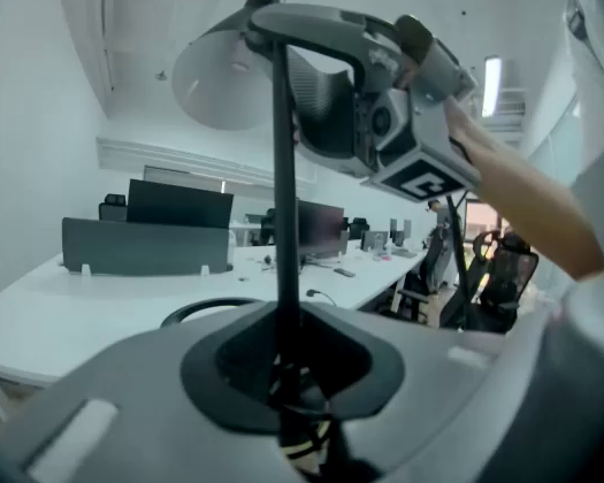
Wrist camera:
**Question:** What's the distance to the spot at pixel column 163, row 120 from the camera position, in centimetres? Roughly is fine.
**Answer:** 226

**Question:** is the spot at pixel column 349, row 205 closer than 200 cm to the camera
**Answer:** Nope.

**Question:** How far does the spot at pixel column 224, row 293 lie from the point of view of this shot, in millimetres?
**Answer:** 725

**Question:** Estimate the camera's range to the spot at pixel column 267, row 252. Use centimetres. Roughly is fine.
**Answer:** 163

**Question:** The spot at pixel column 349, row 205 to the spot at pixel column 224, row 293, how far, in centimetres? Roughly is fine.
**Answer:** 454

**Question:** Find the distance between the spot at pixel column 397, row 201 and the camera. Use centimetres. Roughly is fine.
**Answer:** 396

